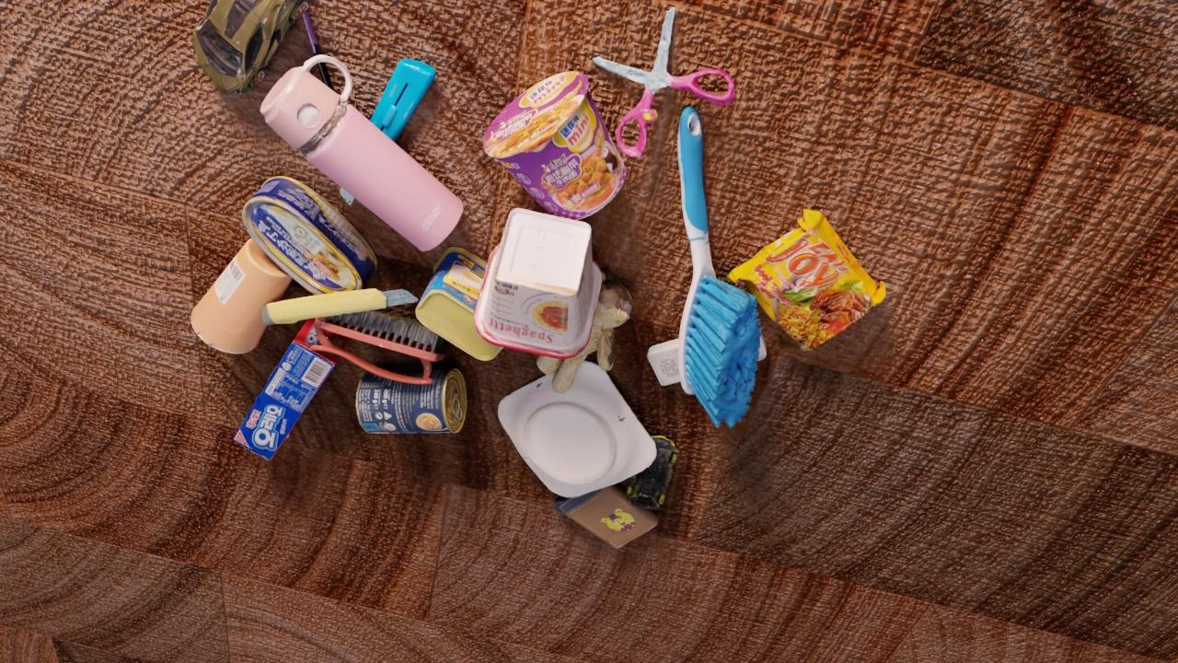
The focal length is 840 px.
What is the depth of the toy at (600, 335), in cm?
91.2
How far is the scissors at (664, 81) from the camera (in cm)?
74.9
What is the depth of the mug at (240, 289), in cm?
93.2
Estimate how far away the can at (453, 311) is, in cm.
89.0
